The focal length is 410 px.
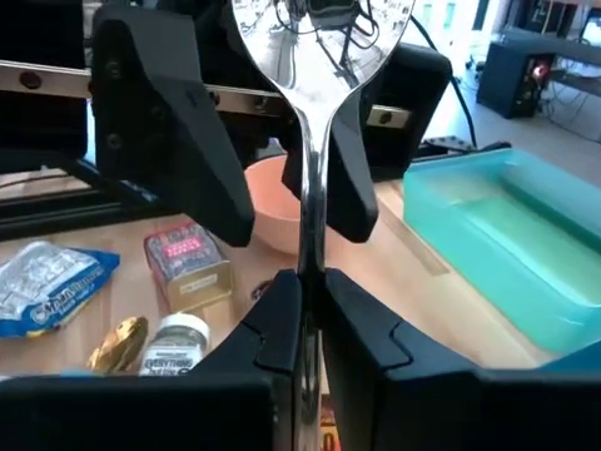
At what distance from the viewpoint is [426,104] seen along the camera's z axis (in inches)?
7.34

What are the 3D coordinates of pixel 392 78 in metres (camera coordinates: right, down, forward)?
(0.040, -0.064, 0.178)

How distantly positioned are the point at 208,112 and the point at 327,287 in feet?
0.20

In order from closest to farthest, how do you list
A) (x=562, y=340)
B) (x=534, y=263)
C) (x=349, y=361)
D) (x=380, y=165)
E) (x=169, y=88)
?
(x=349, y=361) → (x=169, y=88) → (x=380, y=165) → (x=562, y=340) → (x=534, y=263)

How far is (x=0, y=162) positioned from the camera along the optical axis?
5.37 inches

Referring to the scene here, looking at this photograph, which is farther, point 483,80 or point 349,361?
point 483,80

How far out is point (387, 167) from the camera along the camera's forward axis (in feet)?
0.67

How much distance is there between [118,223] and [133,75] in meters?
0.43

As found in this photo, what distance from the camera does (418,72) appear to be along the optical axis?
0.576ft

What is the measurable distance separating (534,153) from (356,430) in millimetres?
3193

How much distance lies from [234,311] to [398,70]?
0.934 feet

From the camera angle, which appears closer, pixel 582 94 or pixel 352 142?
pixel 352 142

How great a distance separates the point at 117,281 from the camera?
16.58 inches

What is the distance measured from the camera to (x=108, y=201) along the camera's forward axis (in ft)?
1.70

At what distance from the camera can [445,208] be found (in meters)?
0.46

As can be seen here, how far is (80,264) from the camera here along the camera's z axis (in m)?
0.40

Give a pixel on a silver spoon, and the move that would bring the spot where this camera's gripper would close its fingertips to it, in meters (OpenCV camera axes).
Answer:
[312, 75], offset (-0.002, -0.058, 0.000)

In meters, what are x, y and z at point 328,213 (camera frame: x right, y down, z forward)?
(0.008, -0.004, 0.125)
